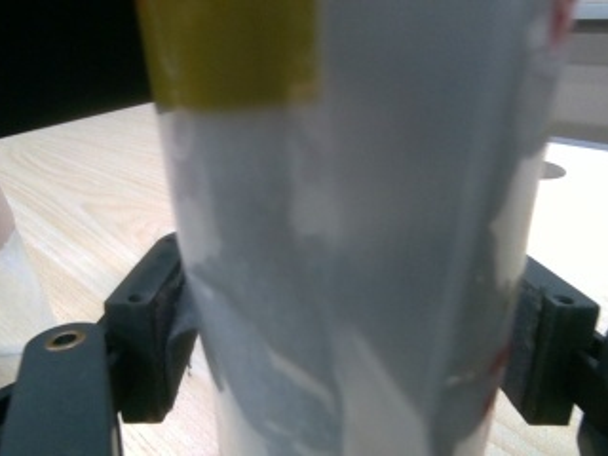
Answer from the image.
[request] Give the depth of point column 114, row 170 relative to the camera. [inches]
[reply] 15.7
[request] camera-to-point column 107, row 118 minus camera-to-point column 133, row 253 in inches?
[reply] 12.3
[request] Point column 147, row 244 is less than 6.5 inches from camera, true?
[reply] no
[request] Please report the distance between the lens and point column 563, row 227. [inches]
[reply] 10.4
[request] Which object lies further away from the lens, point column 601, row 240 or point column 601, row 171?
[reply] point column 601, row 171
